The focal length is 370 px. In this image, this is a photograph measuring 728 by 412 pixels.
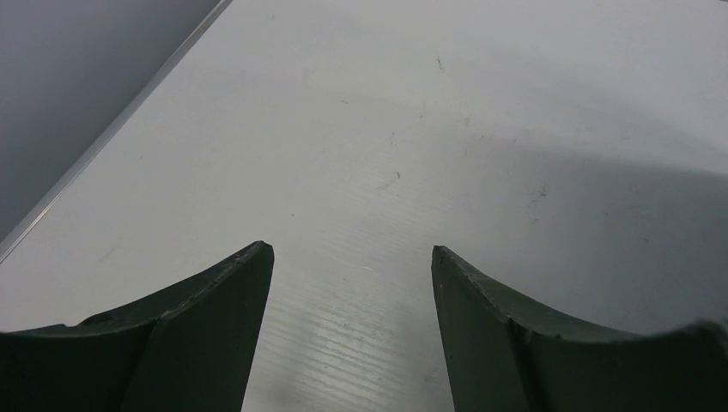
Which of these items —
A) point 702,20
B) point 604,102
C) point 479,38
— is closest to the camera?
point 604,102

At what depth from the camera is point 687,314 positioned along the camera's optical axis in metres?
0.209

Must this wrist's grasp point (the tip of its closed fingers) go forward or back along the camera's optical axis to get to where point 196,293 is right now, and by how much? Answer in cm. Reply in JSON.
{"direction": "back", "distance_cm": 5.7}

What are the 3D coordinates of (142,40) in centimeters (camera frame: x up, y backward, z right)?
(14.4, -31.1, -18.6)

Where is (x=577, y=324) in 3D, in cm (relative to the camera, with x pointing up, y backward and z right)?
(-2.3, -7.4, 4.3)

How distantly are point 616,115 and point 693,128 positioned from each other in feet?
0.184

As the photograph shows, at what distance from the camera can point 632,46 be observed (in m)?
0.318

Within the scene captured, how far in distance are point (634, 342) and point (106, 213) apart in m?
0.268

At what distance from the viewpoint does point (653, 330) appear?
204 millimetres

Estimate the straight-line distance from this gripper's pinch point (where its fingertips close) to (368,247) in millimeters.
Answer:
75

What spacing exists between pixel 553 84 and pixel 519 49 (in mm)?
45

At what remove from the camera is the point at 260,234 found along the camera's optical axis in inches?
8.90

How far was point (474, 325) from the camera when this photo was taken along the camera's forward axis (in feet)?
0.299

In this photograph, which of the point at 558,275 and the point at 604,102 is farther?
the point at 604,102

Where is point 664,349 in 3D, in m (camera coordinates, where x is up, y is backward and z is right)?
(-0.014, -0.038, 0.031)

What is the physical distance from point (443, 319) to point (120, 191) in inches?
8.66

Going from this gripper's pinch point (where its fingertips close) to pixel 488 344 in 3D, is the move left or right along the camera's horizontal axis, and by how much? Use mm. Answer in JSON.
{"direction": "right", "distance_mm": 33}

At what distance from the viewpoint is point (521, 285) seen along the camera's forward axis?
0.215 m

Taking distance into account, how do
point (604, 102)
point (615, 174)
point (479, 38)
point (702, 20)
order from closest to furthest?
point (615, 174) < point (604, 102) < point (479, 38) < point (702, 20)

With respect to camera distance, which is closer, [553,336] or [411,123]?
[553,336]

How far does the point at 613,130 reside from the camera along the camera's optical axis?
27.2 centimetres

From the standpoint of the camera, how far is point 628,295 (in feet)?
0.698

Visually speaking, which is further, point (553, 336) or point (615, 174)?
point (615, 174)

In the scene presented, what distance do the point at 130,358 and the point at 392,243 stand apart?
174 millimetres

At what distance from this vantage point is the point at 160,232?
22.5 cm

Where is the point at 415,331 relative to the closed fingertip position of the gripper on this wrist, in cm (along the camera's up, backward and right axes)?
(-4.9, -5.2, 3.4)

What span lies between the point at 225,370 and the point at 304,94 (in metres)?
0.222
